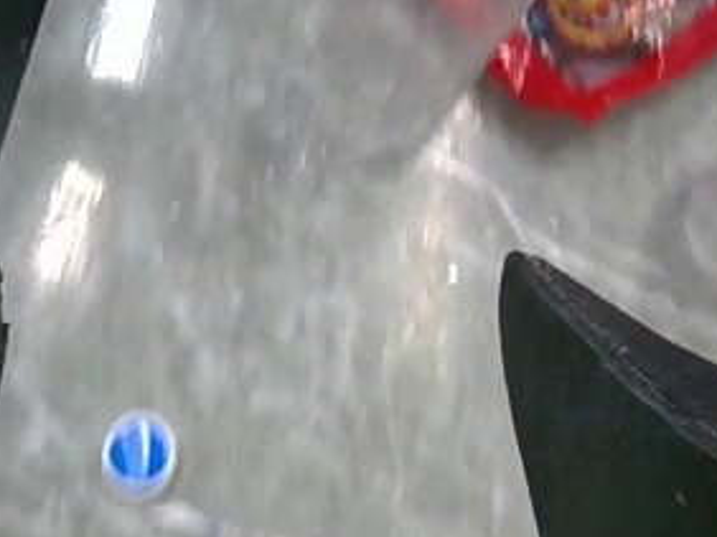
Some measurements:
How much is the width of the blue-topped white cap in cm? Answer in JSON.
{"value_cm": 2.9}
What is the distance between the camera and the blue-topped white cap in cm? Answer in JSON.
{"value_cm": 39.9}
